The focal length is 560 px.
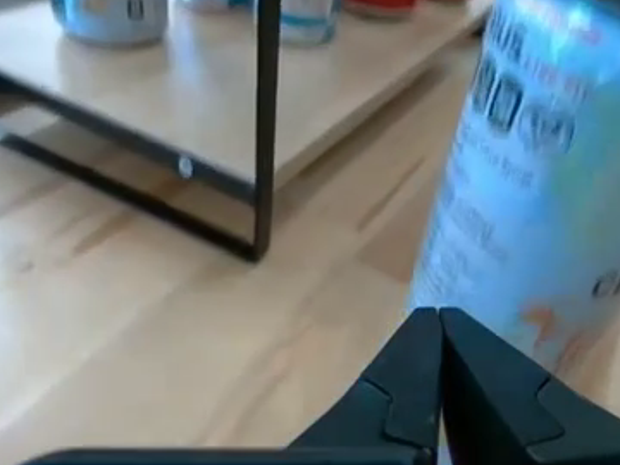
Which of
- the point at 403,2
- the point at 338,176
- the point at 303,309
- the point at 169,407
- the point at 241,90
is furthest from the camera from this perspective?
the point at 403,2

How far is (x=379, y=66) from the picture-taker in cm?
33.8

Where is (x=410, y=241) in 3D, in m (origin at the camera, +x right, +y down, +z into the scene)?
(0.051, 0.005, 0.278)

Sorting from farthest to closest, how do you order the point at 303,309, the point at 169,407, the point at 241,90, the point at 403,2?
the point at 403,2
the point at 241,90
the point at 303,309
the point at 169,407

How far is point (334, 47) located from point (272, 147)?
0.528ft

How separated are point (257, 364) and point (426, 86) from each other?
0.292 metres

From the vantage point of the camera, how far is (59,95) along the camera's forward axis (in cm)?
26.4

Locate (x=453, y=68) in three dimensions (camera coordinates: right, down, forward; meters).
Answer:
(0.122, -0.140, 0.463)

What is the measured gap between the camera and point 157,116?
0.849 feet

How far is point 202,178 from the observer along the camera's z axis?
0.787 feet

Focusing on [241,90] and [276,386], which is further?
[241,90]

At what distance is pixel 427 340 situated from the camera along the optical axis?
0.284 ft

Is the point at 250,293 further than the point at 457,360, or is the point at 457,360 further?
the point at 250,293

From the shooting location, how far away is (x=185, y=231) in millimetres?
268

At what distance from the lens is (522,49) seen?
98 millimetres

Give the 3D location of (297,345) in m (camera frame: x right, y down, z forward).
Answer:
(-0.004, 0.044, 0.221)

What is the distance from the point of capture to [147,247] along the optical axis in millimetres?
258

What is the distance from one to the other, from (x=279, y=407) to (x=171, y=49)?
0.209 meters

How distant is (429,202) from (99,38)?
192 mm

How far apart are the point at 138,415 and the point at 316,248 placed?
0.357ft

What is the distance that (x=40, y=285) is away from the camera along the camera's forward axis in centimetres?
23.6

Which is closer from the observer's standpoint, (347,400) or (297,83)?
(347,400)
